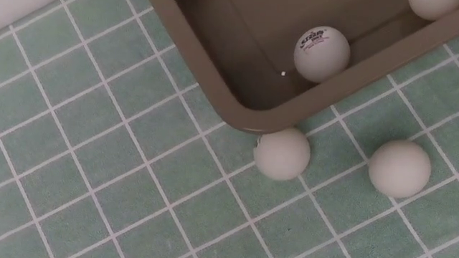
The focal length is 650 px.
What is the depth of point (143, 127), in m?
0.50
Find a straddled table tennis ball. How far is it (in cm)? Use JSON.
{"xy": [400, 160], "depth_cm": 43.3}
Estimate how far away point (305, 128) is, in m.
0.48
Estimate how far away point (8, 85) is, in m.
0.53
